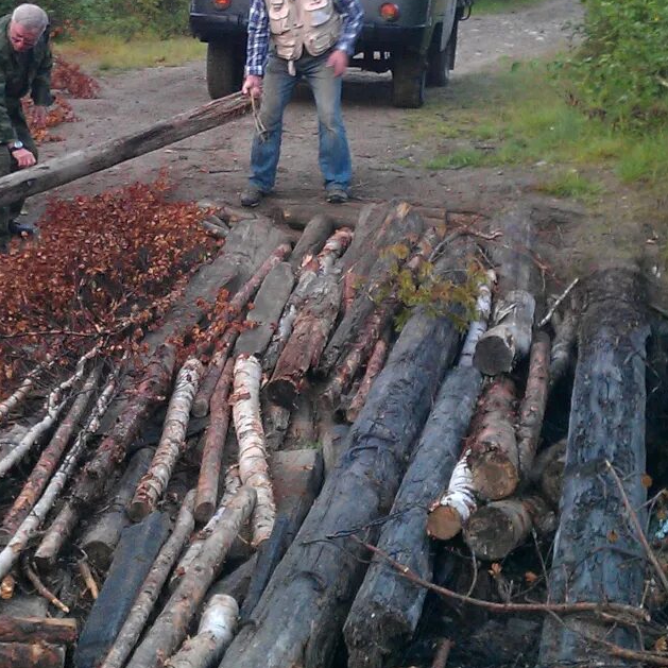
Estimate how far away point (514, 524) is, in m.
5.54
